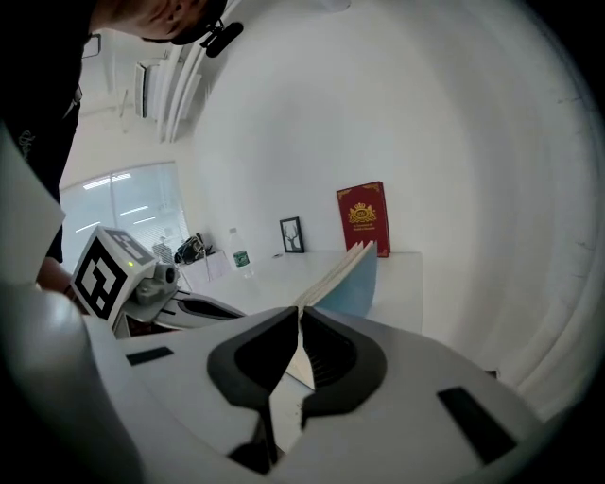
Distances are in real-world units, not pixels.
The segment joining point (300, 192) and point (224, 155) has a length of 96.3 centimetres.
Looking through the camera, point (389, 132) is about 37.2 centimetres away.
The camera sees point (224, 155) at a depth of 110.2 centimetres.
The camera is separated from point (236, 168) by 101.4 centimetres.
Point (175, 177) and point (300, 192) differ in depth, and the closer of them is point (300, 192).
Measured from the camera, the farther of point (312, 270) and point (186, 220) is point (186, 220).
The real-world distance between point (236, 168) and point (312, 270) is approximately 100.3 centimetres.
